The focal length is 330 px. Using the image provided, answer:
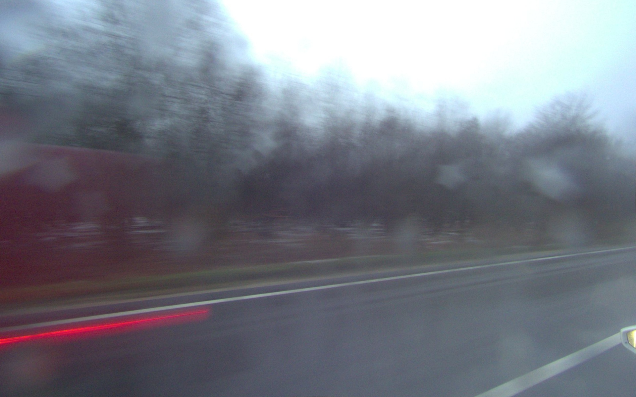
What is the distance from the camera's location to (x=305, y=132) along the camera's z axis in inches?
597

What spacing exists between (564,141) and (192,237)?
116ft

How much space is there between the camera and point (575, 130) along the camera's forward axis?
2788cm

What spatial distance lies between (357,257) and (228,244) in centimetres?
645

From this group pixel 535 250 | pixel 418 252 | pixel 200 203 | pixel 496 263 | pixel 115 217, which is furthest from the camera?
pixel 535 250

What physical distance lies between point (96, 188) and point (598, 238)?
719 inches

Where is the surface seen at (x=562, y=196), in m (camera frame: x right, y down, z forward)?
(19.67, -0.39, 26.46)

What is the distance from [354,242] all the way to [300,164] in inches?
157

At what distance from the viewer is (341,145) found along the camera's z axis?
14.8 metres

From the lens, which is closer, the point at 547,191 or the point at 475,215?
the point at 475,215

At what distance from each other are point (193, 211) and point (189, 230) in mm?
117

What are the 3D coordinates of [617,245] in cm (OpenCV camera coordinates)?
(1071, 157, 1177)

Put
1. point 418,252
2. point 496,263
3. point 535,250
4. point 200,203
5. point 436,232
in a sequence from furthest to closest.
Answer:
point 436,232 > point 535,250 > point 418,252 > point 496,263 > point 200,203

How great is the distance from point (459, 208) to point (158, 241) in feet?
59.3

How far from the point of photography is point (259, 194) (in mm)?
2217

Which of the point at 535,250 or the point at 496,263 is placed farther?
the point at 535,250

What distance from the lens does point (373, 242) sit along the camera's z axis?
1367 cm

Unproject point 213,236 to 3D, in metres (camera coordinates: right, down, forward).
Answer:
(-0.70, 0.22, 2.12)

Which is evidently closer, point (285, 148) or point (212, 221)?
point (212, 221)

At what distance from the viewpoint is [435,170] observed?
20.4 m

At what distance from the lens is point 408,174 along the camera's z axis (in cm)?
2329

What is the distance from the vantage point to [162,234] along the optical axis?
1.96 meters

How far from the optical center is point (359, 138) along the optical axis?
1912 cm
